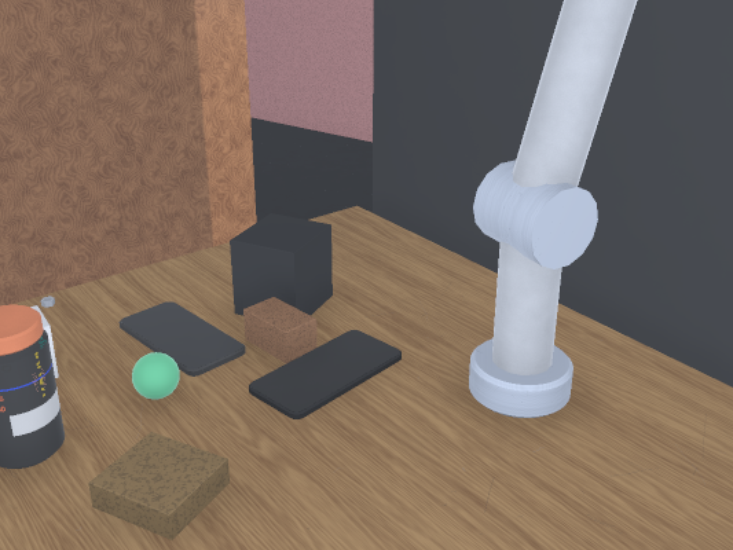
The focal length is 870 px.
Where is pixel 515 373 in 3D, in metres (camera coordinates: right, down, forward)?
(0.133, 0.088, 0.784)

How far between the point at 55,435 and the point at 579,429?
0.447 metres

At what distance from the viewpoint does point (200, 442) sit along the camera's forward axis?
75.2 cm

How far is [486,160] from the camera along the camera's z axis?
1061mm

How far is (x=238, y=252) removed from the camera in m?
0.917

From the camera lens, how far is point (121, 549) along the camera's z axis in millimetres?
639

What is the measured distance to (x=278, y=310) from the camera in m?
0.887

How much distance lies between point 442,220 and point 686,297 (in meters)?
0.367

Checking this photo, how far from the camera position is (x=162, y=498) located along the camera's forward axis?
650mm

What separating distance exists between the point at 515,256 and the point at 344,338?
22.9 cm

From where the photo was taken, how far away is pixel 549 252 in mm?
713

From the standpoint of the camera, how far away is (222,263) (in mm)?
1071

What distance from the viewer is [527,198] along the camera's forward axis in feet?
2.316

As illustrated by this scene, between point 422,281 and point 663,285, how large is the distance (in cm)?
27.1

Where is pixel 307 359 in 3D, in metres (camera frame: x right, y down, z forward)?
(-0.058, 0.083, 0.856)

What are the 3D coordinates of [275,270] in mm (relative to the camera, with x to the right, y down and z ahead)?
(-94, -5, 905)
